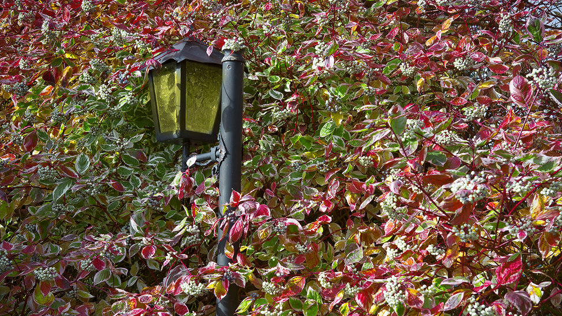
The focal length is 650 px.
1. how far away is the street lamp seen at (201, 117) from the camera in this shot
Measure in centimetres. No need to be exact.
Roughly 186 cm.
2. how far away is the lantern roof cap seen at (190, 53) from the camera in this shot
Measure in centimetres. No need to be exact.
Roughly 186 cm.
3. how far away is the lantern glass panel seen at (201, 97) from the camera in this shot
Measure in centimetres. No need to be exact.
Roughly 188 cm.
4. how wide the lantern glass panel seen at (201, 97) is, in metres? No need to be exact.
Just about 0.10 m.
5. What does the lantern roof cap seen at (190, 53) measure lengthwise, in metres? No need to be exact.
It measures roughly 0.20 m.
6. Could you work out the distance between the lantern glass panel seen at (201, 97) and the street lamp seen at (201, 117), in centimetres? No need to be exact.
Around 6 cm, point to point.
